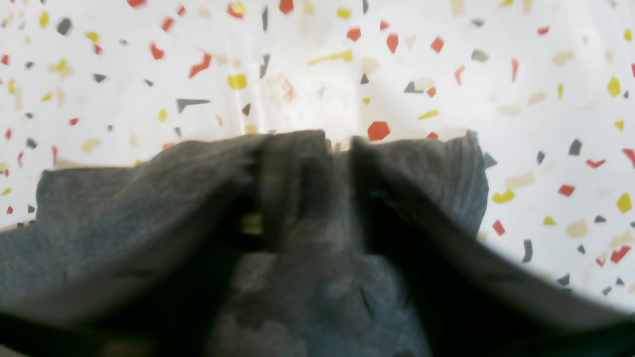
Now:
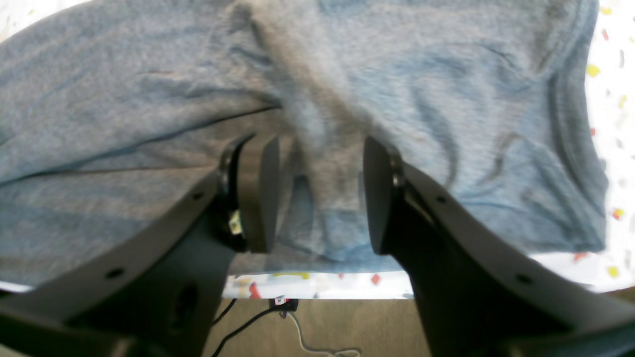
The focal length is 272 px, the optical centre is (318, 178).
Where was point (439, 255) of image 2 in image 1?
on the gripper
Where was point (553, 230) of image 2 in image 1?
out of view
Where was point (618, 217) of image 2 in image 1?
out of view
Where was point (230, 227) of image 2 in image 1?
on the gripper
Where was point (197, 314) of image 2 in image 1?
on the gripper
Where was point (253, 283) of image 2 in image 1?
out of view
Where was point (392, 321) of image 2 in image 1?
out of view
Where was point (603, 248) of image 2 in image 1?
out of view
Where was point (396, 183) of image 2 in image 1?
on the gripper
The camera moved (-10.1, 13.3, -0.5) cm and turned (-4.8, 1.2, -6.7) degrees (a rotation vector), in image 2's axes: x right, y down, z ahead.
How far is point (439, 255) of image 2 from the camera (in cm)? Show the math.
Match in image 1: it moves with the camera, so can't triangulate
Depth by eye ≈ 7.0 cm
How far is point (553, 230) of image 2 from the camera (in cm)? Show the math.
Match in image 1: out of view, so can't triangulate
Depth by eye ≈ 20.4 cm
